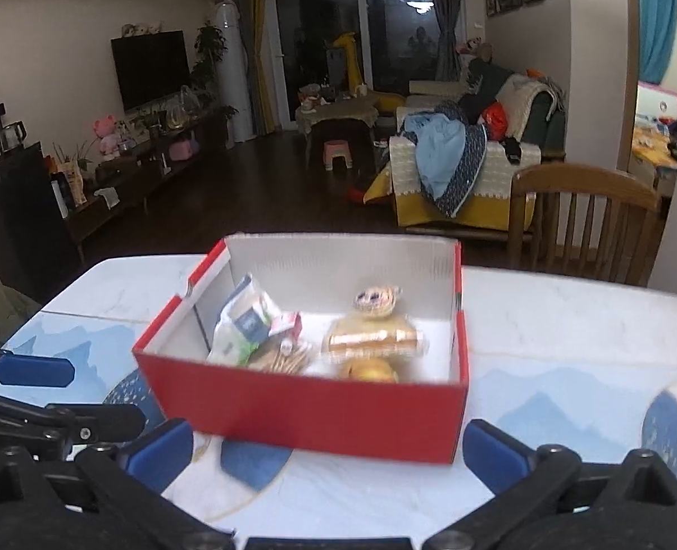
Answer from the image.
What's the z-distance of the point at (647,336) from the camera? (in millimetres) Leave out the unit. 430
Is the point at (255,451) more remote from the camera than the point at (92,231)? No
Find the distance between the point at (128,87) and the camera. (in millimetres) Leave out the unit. 3081
